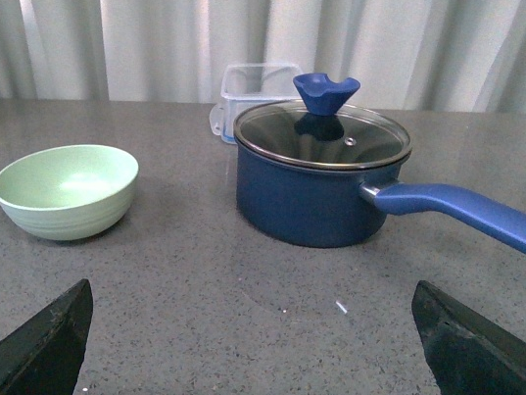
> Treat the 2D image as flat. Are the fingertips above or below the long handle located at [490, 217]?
below
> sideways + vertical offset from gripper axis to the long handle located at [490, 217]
right by 0.170 m / down by 0.063 m
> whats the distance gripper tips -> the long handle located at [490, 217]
0.226 m
